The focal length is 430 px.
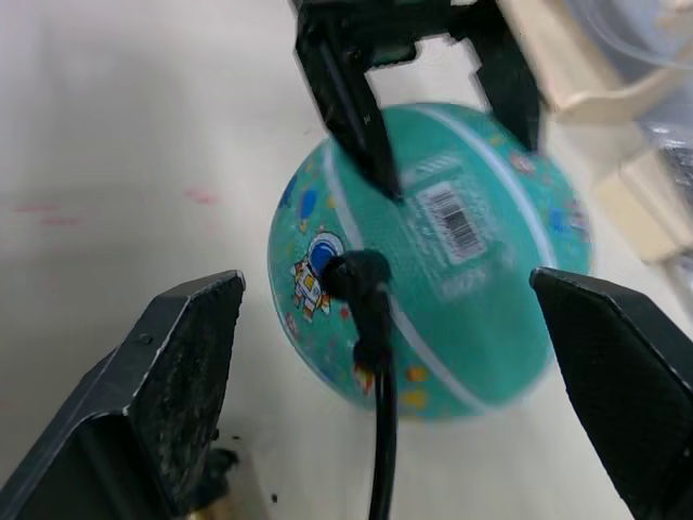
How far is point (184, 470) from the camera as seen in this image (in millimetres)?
68

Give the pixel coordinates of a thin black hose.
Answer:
(378, 412)

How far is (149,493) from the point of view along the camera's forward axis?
0.202 ft

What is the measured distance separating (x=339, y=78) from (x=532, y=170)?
3.14 inches

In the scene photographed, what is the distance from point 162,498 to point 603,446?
2.97 inches

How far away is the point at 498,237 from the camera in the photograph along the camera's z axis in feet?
0.48

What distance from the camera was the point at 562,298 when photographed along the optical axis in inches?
3.47

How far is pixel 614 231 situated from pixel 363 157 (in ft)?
1.39

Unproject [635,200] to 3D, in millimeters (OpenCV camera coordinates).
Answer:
(305, -60, 440)

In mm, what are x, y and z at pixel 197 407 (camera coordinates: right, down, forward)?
(-26, 26, 73)

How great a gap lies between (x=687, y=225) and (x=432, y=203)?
426 mm

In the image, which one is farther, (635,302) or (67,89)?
(67,89)

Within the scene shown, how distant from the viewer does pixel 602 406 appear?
0.07 metres

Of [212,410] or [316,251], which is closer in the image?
[212,410]

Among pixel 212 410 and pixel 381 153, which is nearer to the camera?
pixel 212 410

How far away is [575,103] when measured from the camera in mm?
476

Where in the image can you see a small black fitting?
(355, 277)

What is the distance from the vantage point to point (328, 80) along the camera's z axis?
149 mm

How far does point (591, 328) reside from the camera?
77mm
